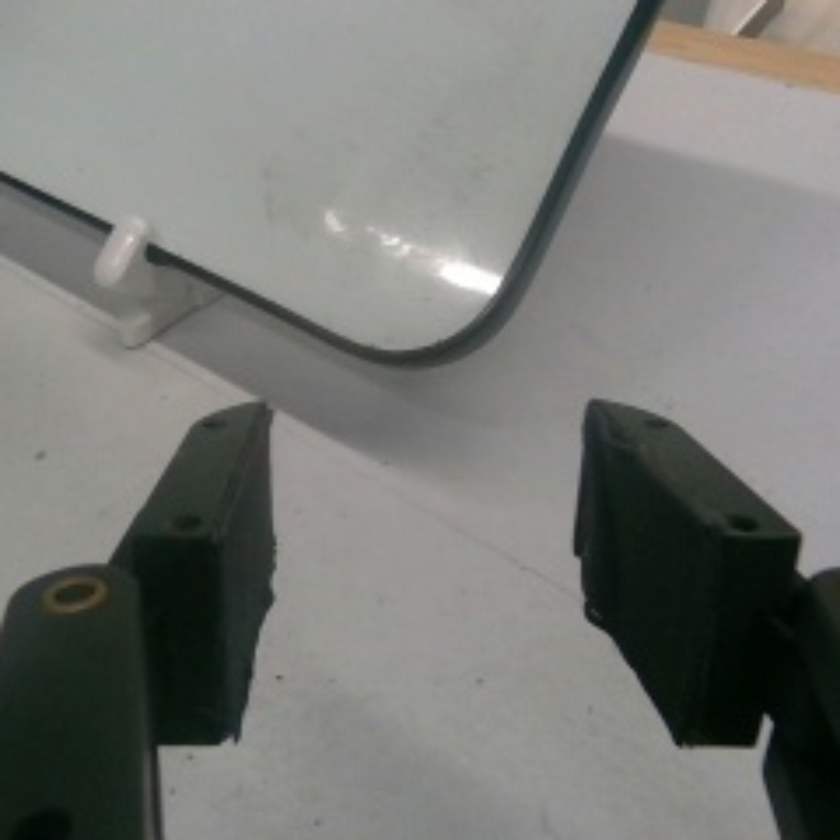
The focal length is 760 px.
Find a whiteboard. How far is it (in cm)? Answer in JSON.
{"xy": [341, 145], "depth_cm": 20.1}
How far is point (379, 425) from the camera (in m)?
0.214
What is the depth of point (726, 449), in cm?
20.4
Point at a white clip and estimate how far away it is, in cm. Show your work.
Position in the image: (155, 295)
Edges: (102, 251), (172, 320)
Size in pixels = sqrt((172 - 102)^2 + (320 - 251)^2) = 98 px
True size: about 3.1 cm
Depth = focal length * true size / size in pixels = 760 * 3.1 / 98 = 24.0 cm
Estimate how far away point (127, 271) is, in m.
0.221
